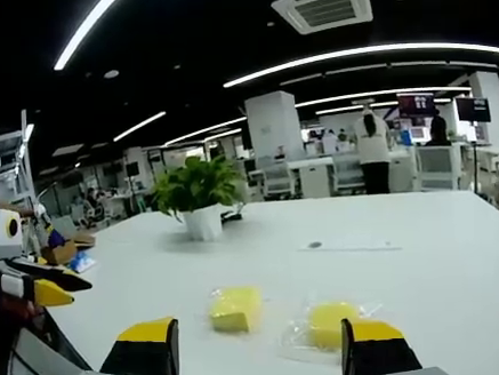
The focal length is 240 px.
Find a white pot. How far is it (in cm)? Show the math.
Position in the image: (203, 222)
Endpoints: (187, 229), (221, 221)
Size in pixels = √((221 − 187)² + (229 − 221)²) = 35 px
True size ≈ 13.7 cm
Distance = focal length × true size ÷ size in pixels = 240 × 13.7 ÷ 35 = 93.9 cm
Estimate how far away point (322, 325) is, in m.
0.32
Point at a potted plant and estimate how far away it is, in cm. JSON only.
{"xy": [191, 191], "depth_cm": 81.1}
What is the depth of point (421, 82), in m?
4.62
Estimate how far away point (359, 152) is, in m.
2.71
